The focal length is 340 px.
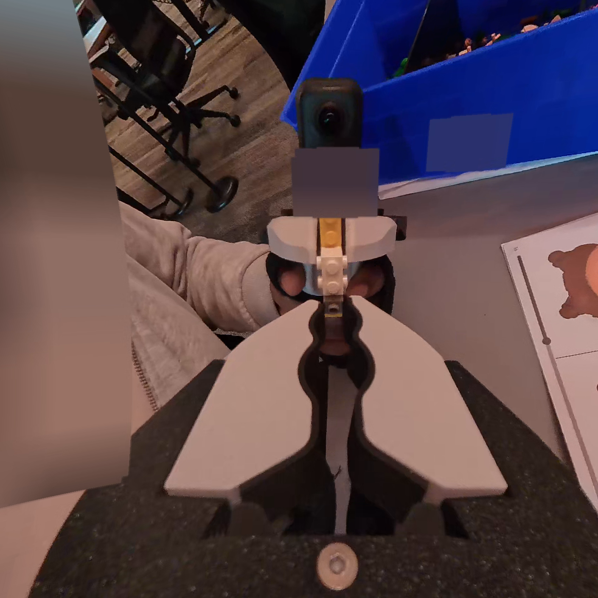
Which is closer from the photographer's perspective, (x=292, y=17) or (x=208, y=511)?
(x=208, y=511)

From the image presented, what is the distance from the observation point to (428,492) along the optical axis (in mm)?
57

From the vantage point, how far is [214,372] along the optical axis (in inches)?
3.60

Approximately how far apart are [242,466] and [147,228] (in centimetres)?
34.8

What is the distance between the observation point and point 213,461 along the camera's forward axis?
0.222 ft

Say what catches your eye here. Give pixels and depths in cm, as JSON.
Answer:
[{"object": "white plate", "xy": [332, 273], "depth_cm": 13.1}, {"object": "bin", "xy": [550, 99], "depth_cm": 21.5}]

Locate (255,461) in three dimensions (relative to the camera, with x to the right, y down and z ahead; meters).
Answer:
(-0.008, 0.033, 0.067)

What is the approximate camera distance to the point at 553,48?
0.189 m

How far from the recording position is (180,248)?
38.6cm

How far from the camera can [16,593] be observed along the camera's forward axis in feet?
0.642

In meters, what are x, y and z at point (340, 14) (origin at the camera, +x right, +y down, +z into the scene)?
(0.045, -0.282, 0.370)

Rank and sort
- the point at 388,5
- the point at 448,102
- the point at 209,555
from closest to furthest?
the point at 209,555
the point at 448,102
the point at 388,5

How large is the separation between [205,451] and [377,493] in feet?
0.120

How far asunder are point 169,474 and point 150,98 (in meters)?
2.679

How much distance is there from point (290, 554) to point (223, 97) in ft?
10.512

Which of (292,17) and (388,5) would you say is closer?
(388,5)

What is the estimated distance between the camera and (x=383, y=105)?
0.870 feet

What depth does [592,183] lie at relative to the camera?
234mm
